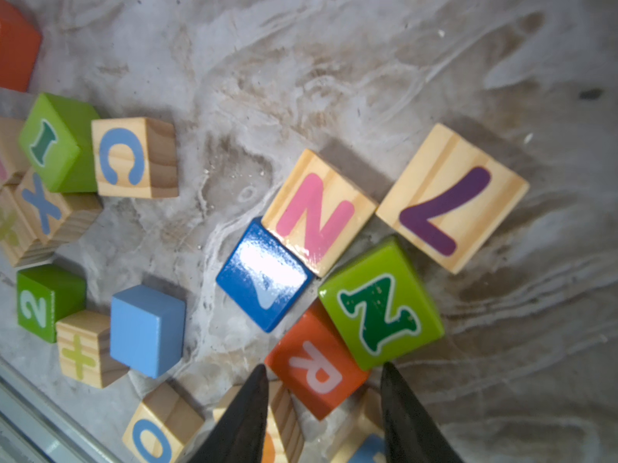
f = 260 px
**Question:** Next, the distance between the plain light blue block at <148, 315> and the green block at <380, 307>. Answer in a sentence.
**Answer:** distance from the plain light blue block at <148, 315> to the green block at <380, 307> is roughly 100 millimetres

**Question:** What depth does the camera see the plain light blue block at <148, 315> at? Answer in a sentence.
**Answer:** The depth of the plain light blue block at <148, 315> is 112 millimetres.

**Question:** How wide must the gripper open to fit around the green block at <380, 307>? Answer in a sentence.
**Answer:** In reality, the green block at <380, 307> is 29 millimetres wide.

